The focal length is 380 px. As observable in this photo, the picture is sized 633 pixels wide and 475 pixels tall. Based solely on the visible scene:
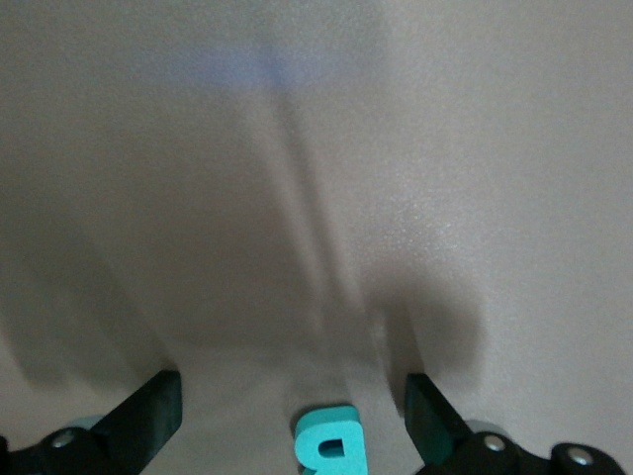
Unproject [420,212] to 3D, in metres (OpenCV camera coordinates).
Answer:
(0.032, -0.009, 0.122)

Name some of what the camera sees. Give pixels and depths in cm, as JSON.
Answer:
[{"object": "small teal letter", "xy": [330, 441], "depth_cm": 14.0}]

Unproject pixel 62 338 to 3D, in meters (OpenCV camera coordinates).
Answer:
(-0.090, 0.034, 0.134)

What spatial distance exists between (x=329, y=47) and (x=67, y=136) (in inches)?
3.29

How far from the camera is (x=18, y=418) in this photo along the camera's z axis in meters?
0.14

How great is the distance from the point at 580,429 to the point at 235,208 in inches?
5.91

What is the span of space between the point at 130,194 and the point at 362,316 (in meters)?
0.09

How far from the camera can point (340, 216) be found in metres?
0.12

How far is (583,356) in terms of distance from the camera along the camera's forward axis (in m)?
0.14

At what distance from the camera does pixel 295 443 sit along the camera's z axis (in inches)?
5.27

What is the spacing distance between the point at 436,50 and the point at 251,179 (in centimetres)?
6.6

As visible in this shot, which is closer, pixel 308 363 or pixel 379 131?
pixel 379 131

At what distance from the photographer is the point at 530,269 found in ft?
0.42

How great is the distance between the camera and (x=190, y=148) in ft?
0.38

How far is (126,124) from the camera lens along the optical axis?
0.12 metres

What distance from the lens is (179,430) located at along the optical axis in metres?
0.14

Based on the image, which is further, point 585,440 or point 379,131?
point 585,440
